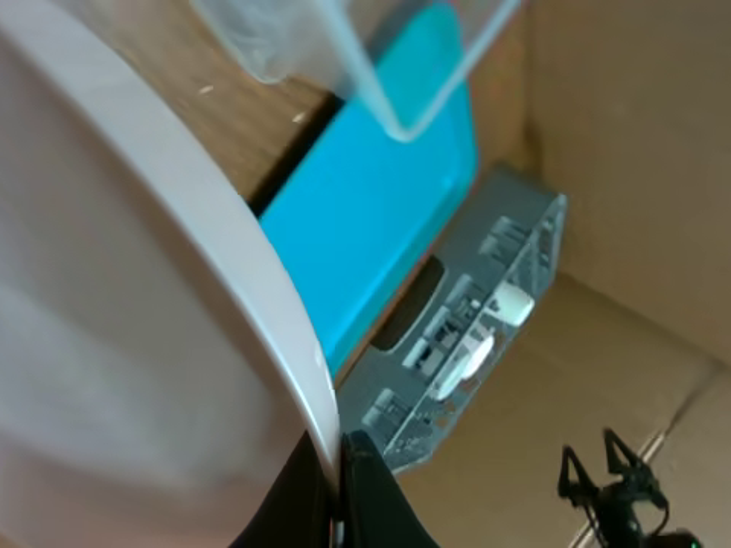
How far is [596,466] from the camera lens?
1066 mm

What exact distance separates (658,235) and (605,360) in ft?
1.393

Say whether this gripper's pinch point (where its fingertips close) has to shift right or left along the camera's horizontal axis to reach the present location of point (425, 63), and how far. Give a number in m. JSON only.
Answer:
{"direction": "right", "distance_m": 0.057}

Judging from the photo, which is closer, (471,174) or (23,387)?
(23,387)

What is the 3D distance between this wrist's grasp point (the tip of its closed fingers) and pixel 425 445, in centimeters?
95.2

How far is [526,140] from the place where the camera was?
77.8cm

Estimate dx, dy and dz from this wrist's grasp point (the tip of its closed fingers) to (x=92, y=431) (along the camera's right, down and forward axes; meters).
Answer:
(-0.075, 0.013, 0.048)

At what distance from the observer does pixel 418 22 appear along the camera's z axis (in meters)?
0.366

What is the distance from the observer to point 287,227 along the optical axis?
38.8 centimetres

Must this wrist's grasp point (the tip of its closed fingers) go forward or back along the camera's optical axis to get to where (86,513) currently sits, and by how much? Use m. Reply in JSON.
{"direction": "forward", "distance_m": 0.057}

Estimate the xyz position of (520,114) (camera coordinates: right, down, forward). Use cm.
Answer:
(21.1, -21.9, 69.3)

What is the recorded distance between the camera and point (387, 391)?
690 mm

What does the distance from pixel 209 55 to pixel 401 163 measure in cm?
26.0

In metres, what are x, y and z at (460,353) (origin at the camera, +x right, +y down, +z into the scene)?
(0.152, 0.129, 0.807)

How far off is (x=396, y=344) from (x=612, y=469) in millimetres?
401

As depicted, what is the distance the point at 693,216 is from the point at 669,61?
27.4 cm

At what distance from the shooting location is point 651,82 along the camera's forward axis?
523mm

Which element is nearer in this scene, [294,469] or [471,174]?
[294,469]

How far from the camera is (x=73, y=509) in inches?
5.97

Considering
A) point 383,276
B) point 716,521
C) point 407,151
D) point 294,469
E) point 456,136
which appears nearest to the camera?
point 294,469

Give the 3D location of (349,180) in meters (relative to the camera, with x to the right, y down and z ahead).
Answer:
(-0.014, -0.080, 0.425)

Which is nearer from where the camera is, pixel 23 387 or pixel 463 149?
pixel 23 387

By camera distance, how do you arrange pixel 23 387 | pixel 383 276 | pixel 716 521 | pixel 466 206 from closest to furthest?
1. pixel 23 387
2. pixel 383 276
3. pixel 466 206
4. pixel 716 521

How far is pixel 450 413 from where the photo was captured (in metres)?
1.033

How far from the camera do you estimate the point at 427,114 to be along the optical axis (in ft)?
0.829

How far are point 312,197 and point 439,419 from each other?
0.694 m
